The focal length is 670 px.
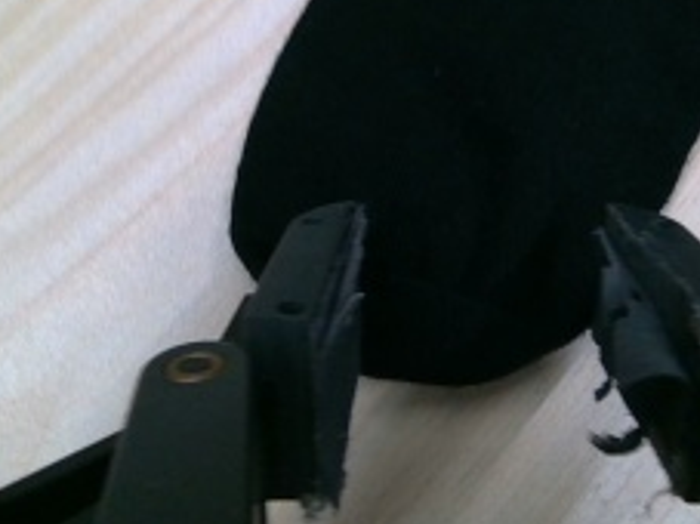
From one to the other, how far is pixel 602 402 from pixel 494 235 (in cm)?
3.9

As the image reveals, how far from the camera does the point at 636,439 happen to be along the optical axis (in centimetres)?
11.4

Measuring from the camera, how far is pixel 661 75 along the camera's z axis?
0.12m

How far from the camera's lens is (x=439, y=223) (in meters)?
0.10

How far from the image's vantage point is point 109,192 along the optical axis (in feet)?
0.42

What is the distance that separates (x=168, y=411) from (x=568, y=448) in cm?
7.7

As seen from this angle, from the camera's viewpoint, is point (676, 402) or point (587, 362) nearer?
point (676, 402)

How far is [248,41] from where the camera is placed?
13.2cm

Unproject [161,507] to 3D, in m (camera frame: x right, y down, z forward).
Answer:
(-0.014, 0.019, 0.054)

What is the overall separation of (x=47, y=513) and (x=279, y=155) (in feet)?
0.20

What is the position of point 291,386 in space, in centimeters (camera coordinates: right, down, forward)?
(-0.6, 1.3, 7.1)

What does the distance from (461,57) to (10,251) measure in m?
0.09

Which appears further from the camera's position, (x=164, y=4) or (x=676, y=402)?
(x=164, y=4)

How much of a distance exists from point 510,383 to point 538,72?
5.4 cm

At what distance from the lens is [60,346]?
12.3cm

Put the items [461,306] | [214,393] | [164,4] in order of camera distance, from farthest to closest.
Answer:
[164,4]
[461,306]
[214,393]

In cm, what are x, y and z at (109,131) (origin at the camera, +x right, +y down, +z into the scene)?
(-4.5, -2.5, 13.0)

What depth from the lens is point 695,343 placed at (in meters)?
0.07

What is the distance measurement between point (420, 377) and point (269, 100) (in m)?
0.06

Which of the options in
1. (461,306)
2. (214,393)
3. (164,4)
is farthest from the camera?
(164,4)

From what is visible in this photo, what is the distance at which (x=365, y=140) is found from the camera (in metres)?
0.11

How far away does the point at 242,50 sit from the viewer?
0.431 feet

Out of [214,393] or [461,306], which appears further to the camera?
[461,306]
